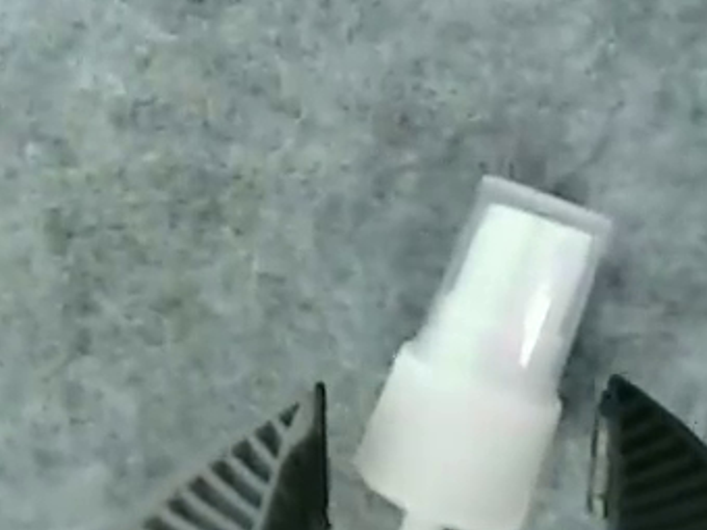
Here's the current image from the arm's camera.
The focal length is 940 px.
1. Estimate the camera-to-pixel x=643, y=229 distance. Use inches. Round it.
5in
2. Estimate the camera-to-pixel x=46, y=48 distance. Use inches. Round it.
6in
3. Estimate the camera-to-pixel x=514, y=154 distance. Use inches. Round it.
5in
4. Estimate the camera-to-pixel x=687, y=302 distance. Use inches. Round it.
5in
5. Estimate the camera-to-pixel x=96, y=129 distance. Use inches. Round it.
6in
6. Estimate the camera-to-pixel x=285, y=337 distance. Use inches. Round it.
6in
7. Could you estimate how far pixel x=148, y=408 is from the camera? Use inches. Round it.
6in
